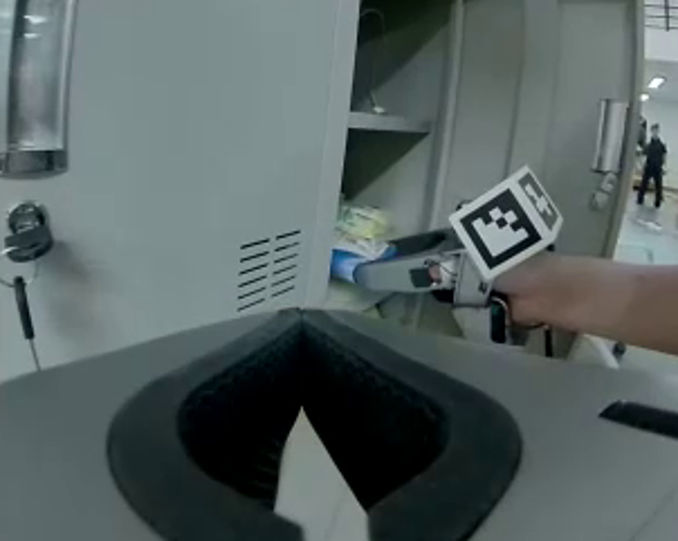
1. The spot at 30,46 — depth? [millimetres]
Looks like 91 millimeters.
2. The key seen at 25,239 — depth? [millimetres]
Looks like 115 millimeters.
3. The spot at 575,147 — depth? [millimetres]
Looks like 379 millimeters.
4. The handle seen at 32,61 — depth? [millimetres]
Looks like 95 millimeters.
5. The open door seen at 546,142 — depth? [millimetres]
Looks like 399 millimeters.
